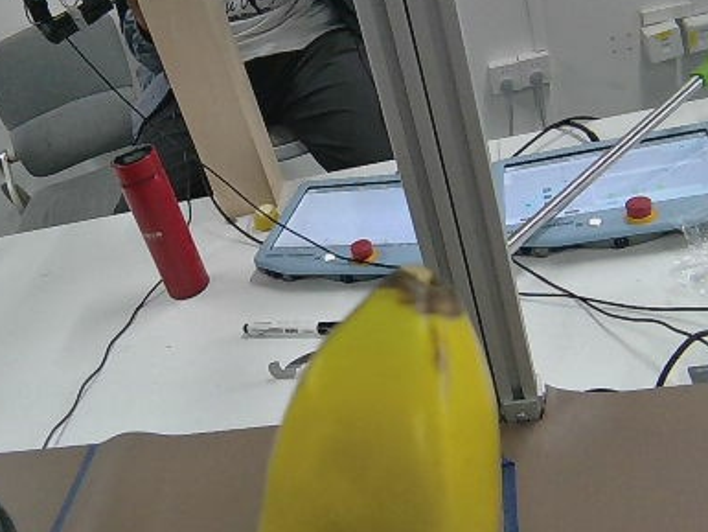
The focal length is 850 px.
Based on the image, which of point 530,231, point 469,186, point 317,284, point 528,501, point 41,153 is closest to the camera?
point 469,186

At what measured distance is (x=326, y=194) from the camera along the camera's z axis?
130.3cm

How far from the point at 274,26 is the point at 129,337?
744mm

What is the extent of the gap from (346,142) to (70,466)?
912 millimetres

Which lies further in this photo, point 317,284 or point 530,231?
point 317,284

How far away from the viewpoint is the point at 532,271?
1049 millimetres

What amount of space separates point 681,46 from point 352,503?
2.57 m

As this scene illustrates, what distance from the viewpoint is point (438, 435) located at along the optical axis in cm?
12.6

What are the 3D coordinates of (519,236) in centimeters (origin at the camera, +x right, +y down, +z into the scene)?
(19.6, -3.6, 104.1)

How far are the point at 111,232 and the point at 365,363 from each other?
1387mm

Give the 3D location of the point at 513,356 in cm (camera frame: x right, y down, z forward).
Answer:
(12.2, 6.9, 67.3)

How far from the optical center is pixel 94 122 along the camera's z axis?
2.44m

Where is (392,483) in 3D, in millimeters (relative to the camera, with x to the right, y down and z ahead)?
(5, 31, 125)

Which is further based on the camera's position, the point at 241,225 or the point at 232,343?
the point at 241,225

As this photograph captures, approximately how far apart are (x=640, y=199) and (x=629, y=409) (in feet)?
1.30

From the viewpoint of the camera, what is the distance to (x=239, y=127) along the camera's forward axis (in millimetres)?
1290

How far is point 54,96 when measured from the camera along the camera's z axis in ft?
8.09

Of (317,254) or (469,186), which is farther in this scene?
(317,254)

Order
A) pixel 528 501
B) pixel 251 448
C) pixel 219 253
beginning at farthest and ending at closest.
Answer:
1. pixel 219 253
2. pixel 251 448
3. pixel 528 501

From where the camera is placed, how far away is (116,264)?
4.417ft

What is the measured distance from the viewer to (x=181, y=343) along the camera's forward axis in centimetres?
111.5

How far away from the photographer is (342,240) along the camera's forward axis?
1172 millimetres

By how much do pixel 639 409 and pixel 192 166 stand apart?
3.160ft
